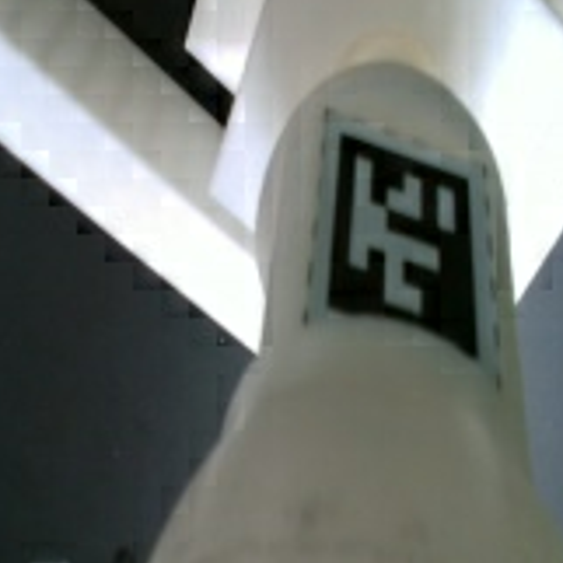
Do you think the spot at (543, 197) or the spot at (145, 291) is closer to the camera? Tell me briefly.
That's the spot at (543, 197).
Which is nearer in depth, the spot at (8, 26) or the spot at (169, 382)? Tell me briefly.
The spot at (8, 26) is closer.
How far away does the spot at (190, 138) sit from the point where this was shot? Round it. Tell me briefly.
About 0.17 metres.
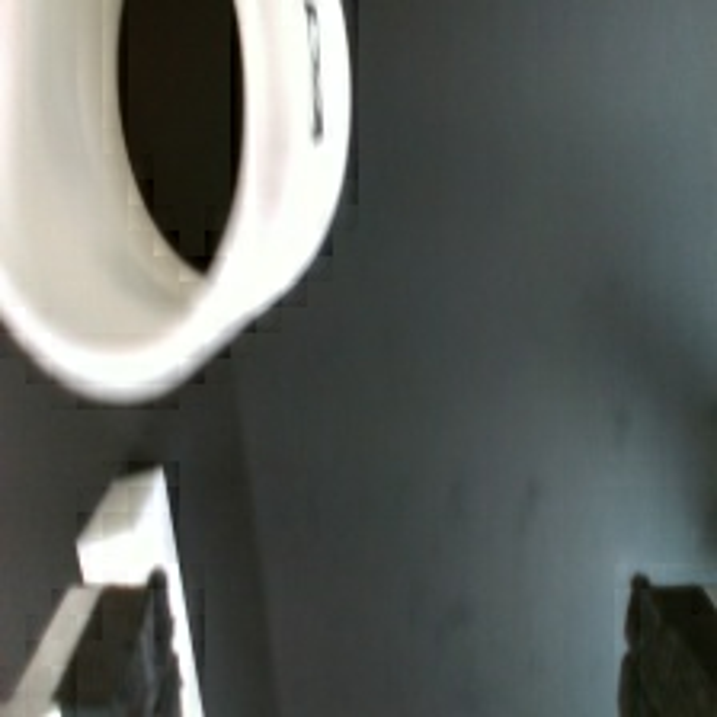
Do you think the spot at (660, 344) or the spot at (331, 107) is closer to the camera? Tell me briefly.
That's the spot at (331, 107).
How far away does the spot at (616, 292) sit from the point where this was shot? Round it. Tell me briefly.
About 0.20 metres.
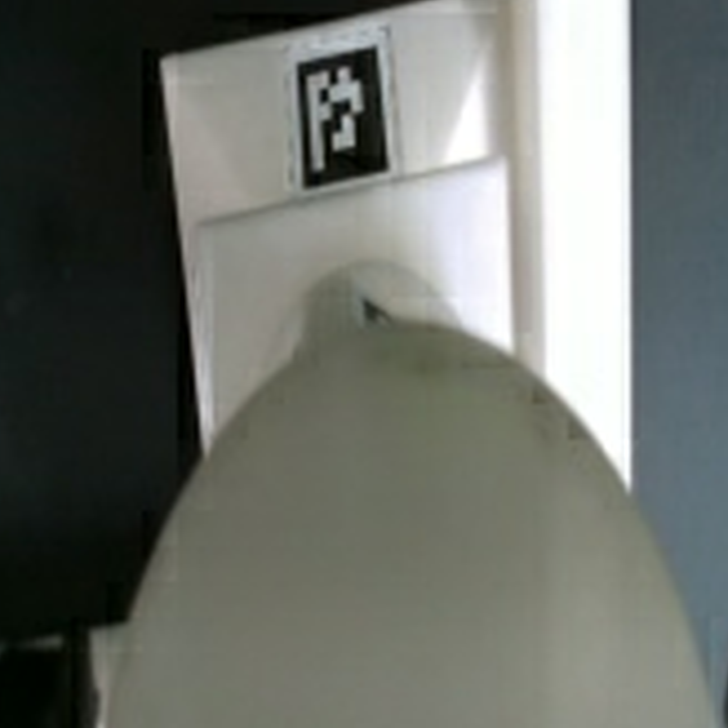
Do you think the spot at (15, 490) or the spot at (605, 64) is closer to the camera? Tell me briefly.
That's the spot at (605, 64).
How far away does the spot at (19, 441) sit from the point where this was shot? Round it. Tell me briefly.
About 0.19 metres.
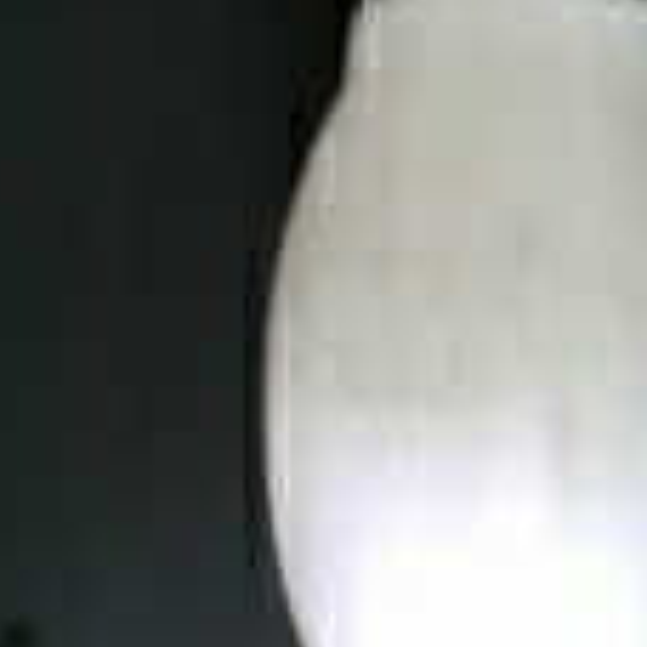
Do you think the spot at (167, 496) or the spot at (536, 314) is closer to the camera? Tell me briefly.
That's the spot at (536, 314).
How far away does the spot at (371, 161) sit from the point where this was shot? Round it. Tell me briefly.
About 0.10 metres.
